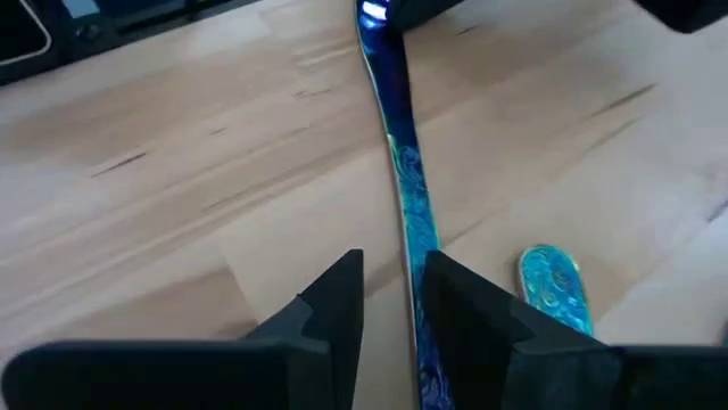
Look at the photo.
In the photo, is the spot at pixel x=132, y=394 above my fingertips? No.
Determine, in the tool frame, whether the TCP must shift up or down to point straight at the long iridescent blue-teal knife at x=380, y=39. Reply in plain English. Shift up.
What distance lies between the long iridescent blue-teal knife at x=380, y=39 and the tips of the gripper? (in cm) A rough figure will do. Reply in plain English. 11 centimetres away.
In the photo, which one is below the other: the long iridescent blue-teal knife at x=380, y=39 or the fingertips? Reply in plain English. The fingertips appear below the long iridescent blue-teal knife at x=380, y=39 in the photo.
